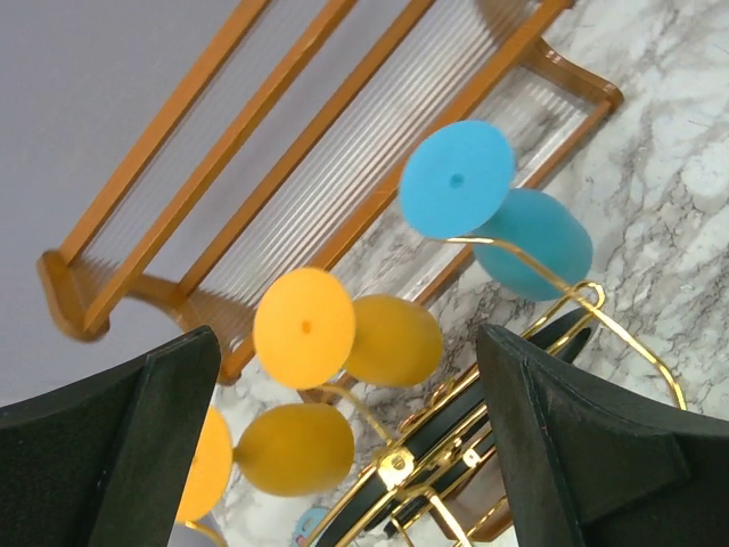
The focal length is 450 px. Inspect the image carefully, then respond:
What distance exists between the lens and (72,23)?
0.40 metres

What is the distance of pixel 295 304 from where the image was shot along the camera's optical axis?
284 millimetres

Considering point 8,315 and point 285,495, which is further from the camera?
point 8,315

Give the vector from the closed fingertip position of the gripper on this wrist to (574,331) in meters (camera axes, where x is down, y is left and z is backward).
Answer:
(0.008, -0.113, -0.079)

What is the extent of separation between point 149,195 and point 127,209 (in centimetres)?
2.3

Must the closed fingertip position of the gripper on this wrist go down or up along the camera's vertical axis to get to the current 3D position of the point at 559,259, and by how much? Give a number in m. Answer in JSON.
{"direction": "up", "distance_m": 0.034}

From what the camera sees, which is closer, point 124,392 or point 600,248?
point 124,392

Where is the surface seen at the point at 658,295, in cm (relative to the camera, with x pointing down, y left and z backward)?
(1.6, -28.0, -42.6)

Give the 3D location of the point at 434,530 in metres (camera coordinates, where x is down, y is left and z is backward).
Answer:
(0.268, -0.070, -0.474)

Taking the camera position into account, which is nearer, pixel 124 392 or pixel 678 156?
pixel 124 392

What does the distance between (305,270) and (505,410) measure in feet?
0.60

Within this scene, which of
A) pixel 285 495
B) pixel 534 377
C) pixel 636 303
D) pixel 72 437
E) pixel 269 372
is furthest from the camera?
pixel 636 303

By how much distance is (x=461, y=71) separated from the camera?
0.57 meters

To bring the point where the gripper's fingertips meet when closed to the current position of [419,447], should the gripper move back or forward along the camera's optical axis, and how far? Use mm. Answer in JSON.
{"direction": "forward", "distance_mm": 63}

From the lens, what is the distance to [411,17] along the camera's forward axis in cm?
44.6

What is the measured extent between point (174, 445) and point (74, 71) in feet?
1.48

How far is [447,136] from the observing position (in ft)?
0.90

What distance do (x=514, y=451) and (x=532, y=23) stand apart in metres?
0.39

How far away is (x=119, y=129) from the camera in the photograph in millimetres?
478

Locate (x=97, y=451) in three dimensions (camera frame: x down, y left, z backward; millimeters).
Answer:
(32, 50, -82)

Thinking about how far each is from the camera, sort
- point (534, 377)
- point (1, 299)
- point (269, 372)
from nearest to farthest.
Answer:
point (534, 377) < point (269, 372) < point (1, 299)

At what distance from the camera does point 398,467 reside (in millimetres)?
211

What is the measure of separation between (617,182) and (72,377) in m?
0.77

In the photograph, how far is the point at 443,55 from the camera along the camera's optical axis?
0.58m

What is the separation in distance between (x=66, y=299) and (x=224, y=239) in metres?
0.17

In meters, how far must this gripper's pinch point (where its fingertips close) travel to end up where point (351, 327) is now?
0.11

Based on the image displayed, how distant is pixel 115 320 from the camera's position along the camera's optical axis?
2.097 feet
